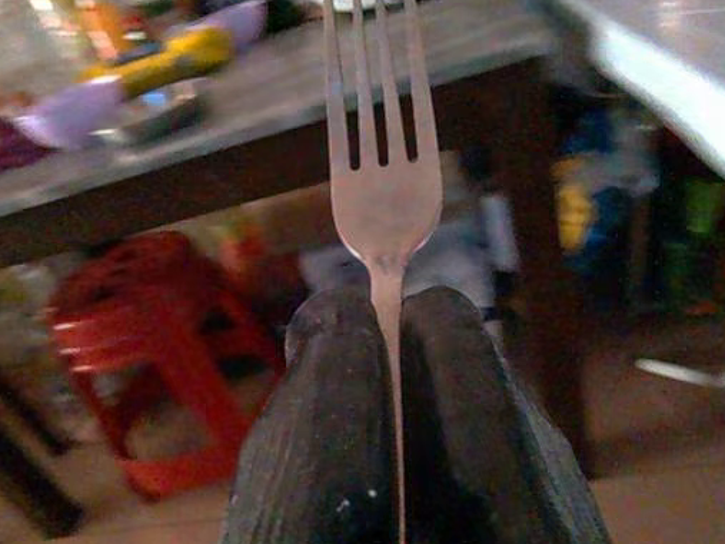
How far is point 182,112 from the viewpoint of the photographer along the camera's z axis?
2.222 feet

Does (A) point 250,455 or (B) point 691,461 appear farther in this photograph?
(B) point 691,461

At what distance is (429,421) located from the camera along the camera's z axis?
68mm

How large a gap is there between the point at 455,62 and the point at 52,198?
1.576 ft

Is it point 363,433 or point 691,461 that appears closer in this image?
point 363,433

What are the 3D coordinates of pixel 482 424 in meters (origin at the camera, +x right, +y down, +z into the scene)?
(0.013, 0.017, 0.064)

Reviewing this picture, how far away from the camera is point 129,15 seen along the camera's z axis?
1.07m

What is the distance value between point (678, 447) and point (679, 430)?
34mm

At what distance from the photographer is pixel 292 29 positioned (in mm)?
1054

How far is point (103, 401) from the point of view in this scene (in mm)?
1080

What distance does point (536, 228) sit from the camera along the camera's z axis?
2.292 feet

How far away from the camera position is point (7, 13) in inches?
46.18

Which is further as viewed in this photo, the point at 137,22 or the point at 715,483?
the point at 137,22

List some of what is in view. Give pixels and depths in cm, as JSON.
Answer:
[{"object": "metal fork", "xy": [379, 191], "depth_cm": 11.8}]

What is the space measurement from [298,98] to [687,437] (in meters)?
0.83

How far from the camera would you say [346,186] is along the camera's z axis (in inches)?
4.71

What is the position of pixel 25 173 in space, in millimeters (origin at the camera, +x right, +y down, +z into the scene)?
(-457, -133, 771)

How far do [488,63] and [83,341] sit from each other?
0.76m
